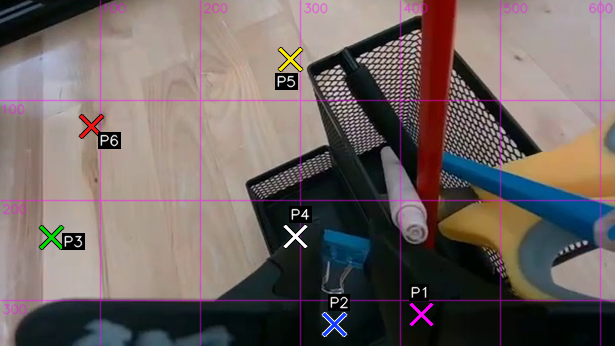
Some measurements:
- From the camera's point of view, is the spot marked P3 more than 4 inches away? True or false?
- True
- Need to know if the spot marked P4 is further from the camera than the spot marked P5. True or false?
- False
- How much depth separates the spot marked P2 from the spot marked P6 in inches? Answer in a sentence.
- It's 3.8 inches farther away.
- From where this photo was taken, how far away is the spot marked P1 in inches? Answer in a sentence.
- That's 2.6 inches.
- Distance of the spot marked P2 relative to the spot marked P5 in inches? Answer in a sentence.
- I'd say 7.9 inches.
